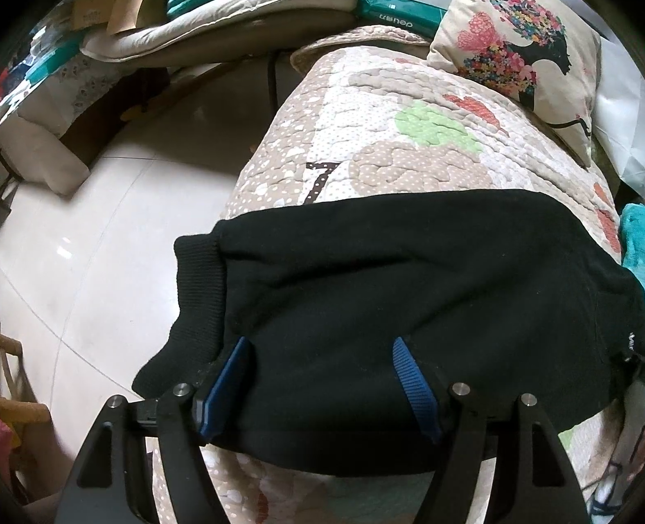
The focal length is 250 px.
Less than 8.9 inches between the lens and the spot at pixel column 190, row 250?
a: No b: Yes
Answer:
b: Yes
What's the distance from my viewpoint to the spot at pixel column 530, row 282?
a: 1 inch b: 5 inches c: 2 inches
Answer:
b: 5 inches
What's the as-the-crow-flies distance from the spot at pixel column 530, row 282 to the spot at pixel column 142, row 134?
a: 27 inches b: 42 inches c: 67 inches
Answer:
b: 42 inches
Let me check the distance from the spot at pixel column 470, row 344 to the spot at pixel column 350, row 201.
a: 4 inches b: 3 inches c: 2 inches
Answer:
a: 4 inches
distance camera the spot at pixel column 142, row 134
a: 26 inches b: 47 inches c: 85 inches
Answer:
a: 26 inches
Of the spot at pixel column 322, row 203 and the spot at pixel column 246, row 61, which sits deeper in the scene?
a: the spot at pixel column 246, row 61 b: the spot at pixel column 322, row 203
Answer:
a: the spot at pixel column 246, row 61
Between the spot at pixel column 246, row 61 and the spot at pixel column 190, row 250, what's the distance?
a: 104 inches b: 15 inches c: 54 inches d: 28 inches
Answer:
c: 54 inches
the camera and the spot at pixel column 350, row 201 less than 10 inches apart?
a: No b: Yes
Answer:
b: Yes
